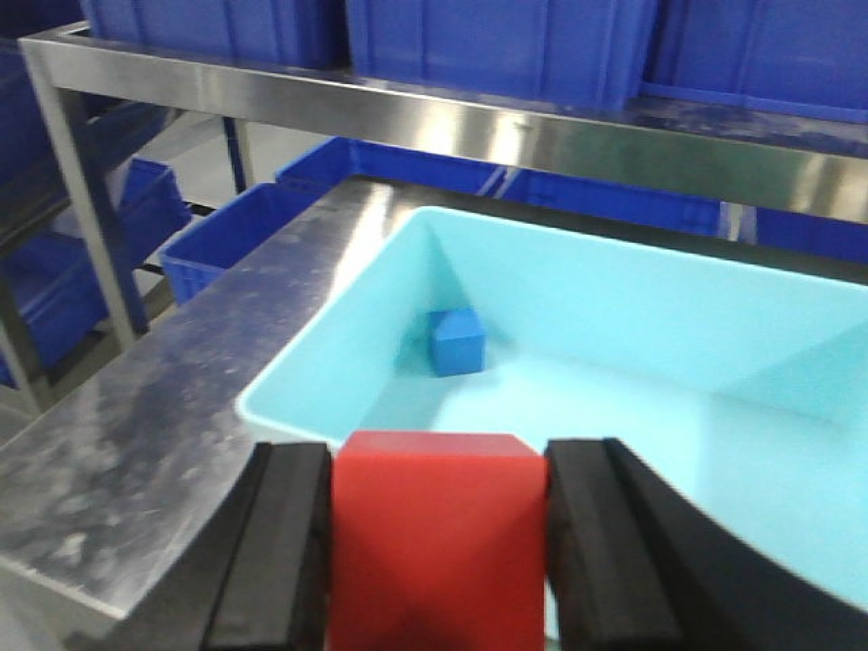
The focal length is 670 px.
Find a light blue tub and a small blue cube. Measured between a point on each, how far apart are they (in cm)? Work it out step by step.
Light blue tub: at (724, 366), depth ≈ 45.7 cm
Small blue cube: at (456, 338), depth ≈ 45.9 cm
Difference across the image ≈ 18.3 cm
Depth difference = 45.9 − 45.7 = 0.2 cm
Total distance = √(difference across the image² + depth difference²) = √(18.3² + 0.2²) = 18.3 cm
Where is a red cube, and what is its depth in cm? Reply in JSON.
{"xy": [438, 556], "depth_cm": 10.6}
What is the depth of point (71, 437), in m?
0.427
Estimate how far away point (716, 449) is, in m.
0.426
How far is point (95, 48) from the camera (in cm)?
81.8
